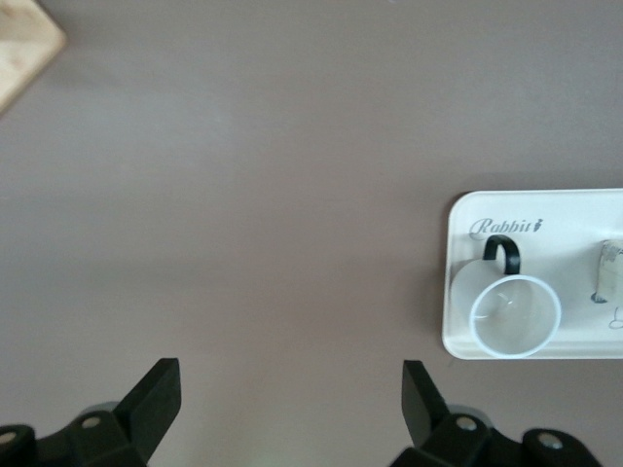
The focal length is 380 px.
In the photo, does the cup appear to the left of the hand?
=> no
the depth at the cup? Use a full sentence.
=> Relative to the camera, the cup sits at a depth of 48.1 centimetres.
